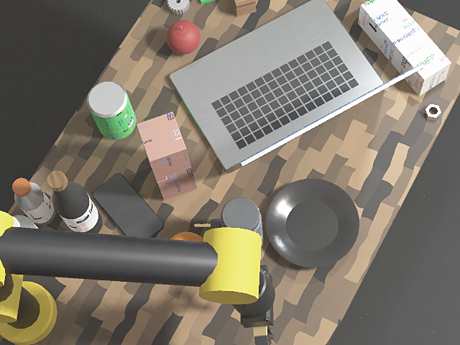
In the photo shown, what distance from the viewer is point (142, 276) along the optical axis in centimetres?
119.7

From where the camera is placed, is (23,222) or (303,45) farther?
(303,45)

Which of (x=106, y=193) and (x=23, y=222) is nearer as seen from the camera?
(x=23, y=222)

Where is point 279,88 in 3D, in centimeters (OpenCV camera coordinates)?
(9.6, -16.2, 170.1)

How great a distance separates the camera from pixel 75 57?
2.543 metres

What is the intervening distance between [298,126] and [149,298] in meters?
0.426

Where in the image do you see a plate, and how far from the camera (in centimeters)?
(312,223), 160.8 centimeters

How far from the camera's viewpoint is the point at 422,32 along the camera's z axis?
166.3cm

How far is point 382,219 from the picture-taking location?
160.7cm

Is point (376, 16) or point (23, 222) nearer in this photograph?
point (23, 222)

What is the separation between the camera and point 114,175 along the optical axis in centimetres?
166.1

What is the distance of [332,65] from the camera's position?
5.616 feet

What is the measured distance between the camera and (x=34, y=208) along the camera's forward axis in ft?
5.113

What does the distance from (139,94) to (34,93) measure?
0.870m

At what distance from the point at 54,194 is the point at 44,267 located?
0.330 metres

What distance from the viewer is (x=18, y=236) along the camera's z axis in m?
1.161

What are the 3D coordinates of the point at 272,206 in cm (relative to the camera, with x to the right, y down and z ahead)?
(7.6, 6.2, 160.7)

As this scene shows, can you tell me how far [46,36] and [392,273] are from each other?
1196 millimetres
